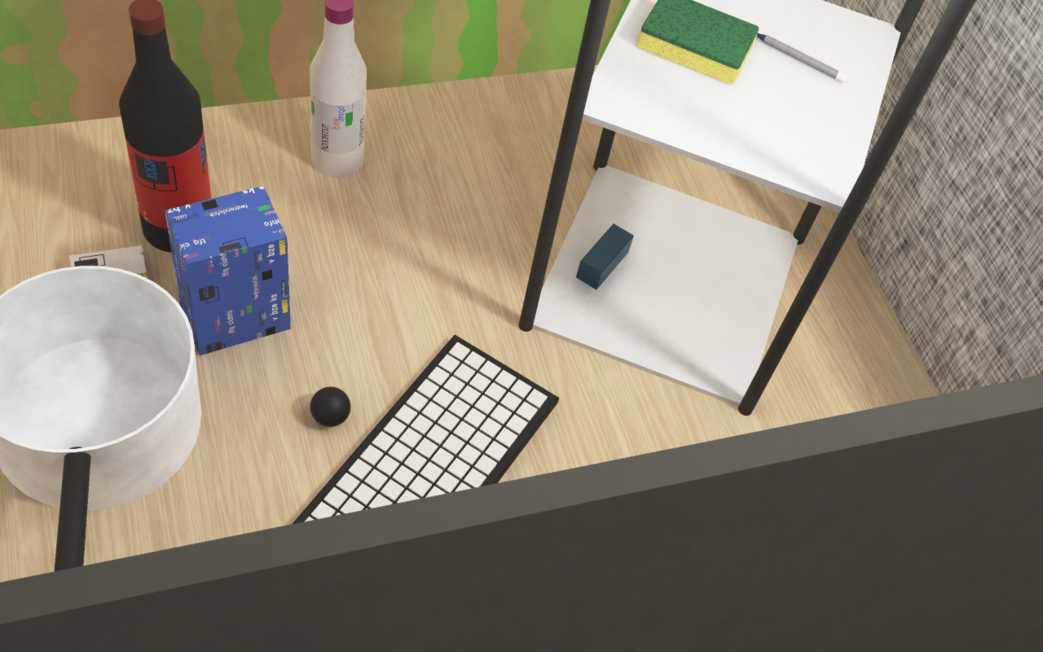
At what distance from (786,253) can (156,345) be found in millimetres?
707

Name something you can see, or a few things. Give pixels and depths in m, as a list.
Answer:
- block (605, 256): 1.342 m
- pen (803, 57): 1.130 m

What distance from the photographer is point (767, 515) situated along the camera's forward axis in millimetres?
702

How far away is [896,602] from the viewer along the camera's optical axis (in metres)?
0.935

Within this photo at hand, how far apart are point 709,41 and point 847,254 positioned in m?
0.439

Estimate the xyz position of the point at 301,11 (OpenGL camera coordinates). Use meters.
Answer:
(-0.294, 0.420, -1.642)

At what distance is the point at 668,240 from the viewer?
1.410 meters

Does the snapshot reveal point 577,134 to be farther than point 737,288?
No

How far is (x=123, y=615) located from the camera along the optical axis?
0.570 metres

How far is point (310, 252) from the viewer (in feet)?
4.402

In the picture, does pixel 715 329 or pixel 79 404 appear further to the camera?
pixel 715 329

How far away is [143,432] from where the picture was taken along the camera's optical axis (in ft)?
3.502

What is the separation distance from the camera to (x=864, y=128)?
3.595 feet

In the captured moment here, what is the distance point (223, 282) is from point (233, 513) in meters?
0.219

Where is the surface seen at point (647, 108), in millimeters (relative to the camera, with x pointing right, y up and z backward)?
(110, 190, -1074)

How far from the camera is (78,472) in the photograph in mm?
1029

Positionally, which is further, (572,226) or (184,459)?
(572,226)

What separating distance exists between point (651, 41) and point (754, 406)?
1.313ft
